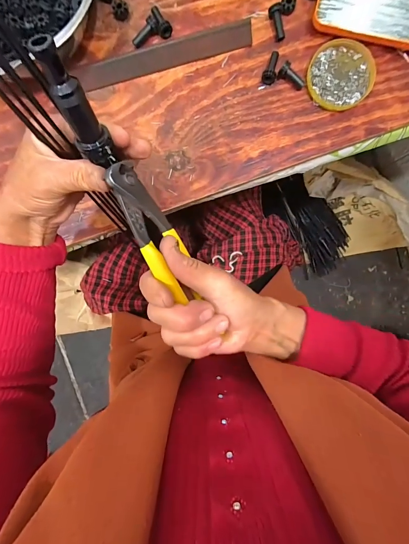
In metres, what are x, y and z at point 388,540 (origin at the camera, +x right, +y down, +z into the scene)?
(0.077, 0.113, 0.119)

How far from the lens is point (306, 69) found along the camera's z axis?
0.372 m

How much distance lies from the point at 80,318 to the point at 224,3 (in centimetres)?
80.1

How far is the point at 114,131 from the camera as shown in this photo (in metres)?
0.201

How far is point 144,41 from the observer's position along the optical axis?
1.229 ft

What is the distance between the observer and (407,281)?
1134 mm

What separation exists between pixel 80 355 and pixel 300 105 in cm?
121.3

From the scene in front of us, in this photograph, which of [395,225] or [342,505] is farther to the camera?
[395,225]

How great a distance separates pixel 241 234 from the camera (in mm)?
544

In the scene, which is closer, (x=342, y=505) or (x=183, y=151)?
(x=342, y=505)

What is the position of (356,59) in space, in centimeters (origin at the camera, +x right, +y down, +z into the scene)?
(20.0, -28.0, 37.3)

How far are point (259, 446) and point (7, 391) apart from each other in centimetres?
24.7

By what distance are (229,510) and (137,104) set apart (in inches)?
17.05

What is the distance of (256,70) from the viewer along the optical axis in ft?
1.236

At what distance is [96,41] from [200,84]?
14.7 cm

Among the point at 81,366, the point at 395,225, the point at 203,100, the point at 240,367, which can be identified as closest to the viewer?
the point at 240,367

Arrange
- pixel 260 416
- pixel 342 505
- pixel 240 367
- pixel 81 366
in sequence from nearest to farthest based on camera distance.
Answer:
1. pixel 342 505
2. pixel 260 416
3. pixel 240 367
4. pixel 81 366

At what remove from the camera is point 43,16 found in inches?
13.75

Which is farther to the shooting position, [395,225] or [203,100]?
[395,225]

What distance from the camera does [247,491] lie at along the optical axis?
0.528 feet

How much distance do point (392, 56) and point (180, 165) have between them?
1.027ft

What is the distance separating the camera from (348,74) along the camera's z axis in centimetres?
37.3

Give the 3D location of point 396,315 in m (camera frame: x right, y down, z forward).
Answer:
(0.774, 0.174, 1.143)
